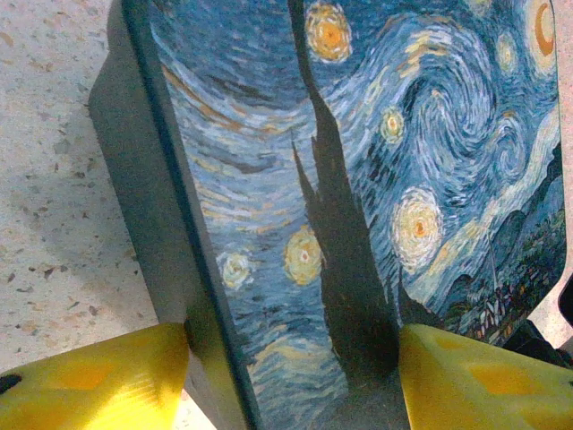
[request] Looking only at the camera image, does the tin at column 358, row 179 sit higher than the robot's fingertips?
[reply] yes
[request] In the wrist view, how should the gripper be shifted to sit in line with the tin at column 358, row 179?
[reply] 1.6 cm right; 4.3 cm up
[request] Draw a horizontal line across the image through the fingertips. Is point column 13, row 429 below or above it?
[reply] below
